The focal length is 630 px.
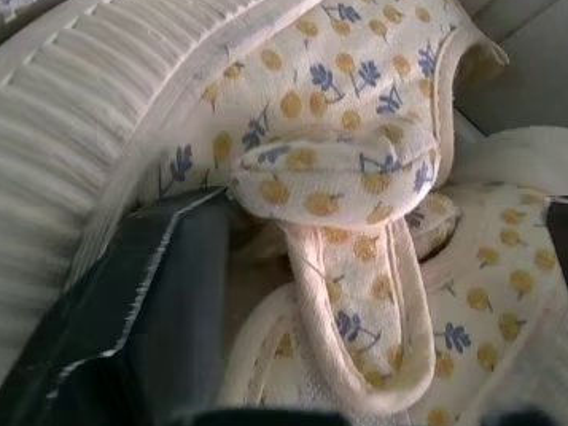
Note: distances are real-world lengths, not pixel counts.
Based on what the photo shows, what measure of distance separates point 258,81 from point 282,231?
0.095 feet

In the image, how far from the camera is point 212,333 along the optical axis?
0.315 feet

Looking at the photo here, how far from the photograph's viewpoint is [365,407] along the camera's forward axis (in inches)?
3.98

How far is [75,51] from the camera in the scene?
0.302 feet

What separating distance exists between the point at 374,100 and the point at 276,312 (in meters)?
0.05

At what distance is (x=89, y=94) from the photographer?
9.1 centimetres

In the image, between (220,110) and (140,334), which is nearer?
(140,334)

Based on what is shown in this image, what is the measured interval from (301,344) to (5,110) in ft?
0.18

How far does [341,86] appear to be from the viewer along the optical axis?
127 millimetres

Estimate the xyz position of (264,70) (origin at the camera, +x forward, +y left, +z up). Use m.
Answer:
(0.117, 0.003, 0.027)

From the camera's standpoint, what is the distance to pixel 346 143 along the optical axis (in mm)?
101

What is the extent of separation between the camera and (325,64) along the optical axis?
126 mm

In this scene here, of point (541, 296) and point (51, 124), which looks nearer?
point (51, 124)

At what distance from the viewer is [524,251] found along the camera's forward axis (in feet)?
0.42

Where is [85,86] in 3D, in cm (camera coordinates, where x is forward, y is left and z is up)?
(9.1, 2.8, 1.8)

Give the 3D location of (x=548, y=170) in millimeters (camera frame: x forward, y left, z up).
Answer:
(150, -66, 10)

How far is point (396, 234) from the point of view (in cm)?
11.3
